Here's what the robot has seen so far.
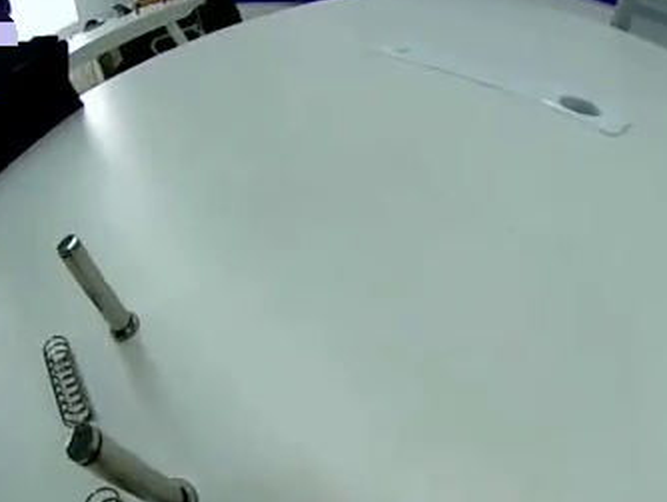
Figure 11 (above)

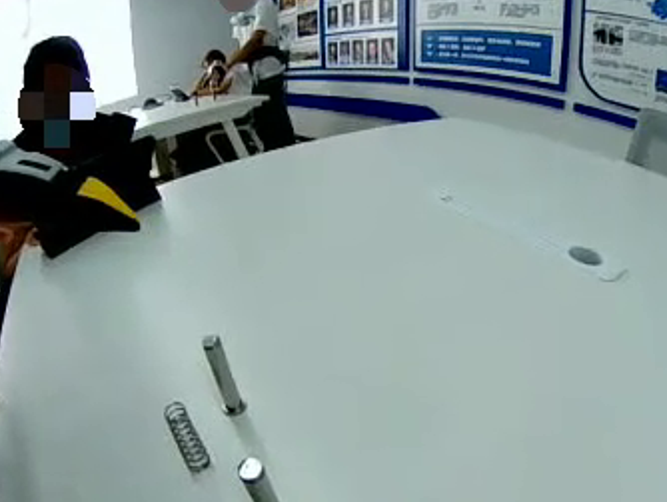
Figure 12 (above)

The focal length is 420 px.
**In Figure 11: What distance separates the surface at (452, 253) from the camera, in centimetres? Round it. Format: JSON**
{"answer_cm": 20}

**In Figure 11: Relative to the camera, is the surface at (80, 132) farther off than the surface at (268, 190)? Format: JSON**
{"answer": true}

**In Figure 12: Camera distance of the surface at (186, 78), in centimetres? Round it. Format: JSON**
{"answer_cm": 426}

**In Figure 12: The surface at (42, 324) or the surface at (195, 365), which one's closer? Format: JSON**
{"answer": "surface at (195, 365)"}

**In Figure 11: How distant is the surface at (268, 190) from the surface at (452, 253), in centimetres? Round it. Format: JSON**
{"answer_cm": 12}

